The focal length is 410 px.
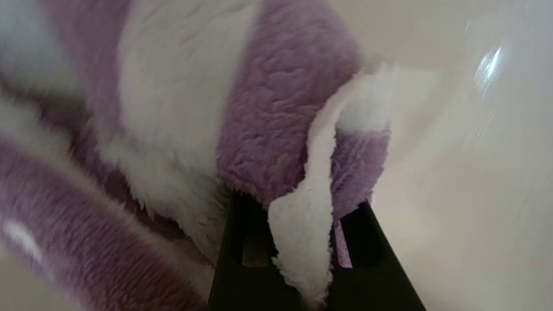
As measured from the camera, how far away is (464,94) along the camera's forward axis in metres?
0.217

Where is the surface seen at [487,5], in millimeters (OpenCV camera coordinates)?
(98, -69, 196)

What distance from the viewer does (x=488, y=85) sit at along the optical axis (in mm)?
210

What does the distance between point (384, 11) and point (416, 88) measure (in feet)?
0.146

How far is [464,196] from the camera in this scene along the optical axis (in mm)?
230

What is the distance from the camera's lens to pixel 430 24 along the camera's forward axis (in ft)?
0.680

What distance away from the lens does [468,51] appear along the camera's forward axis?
0.208m

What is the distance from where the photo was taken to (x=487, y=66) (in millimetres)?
207

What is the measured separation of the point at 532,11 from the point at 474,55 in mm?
30

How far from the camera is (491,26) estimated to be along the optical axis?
0.652ft

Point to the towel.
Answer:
(202, 99)

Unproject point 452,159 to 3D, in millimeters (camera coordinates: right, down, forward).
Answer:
(96, 3, 228)

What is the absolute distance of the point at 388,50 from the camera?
21.3 cm
